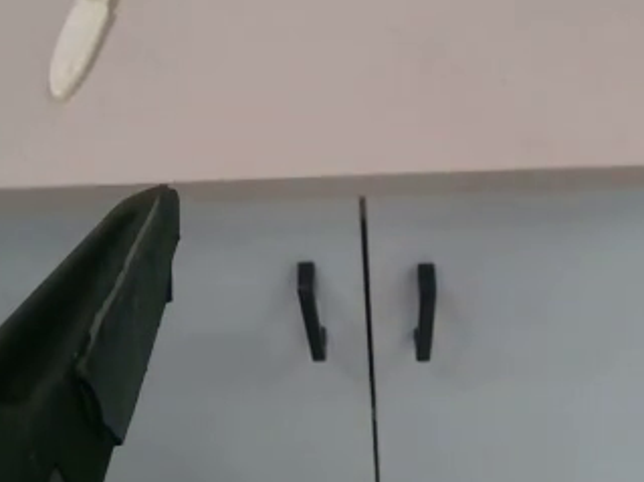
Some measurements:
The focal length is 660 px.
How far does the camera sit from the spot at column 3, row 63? 17.0 in
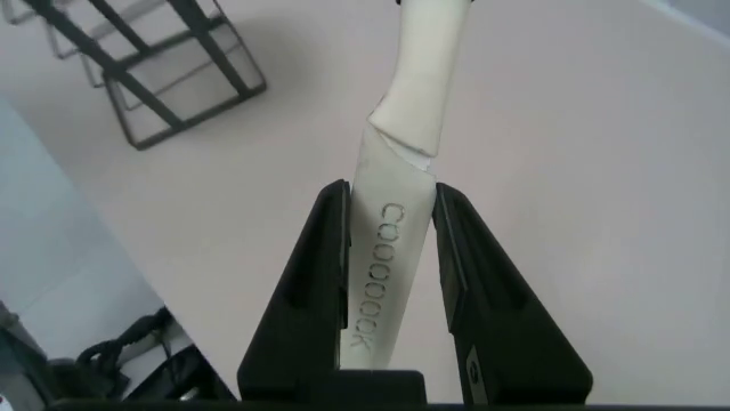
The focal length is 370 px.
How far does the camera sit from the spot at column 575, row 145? 15.4 in
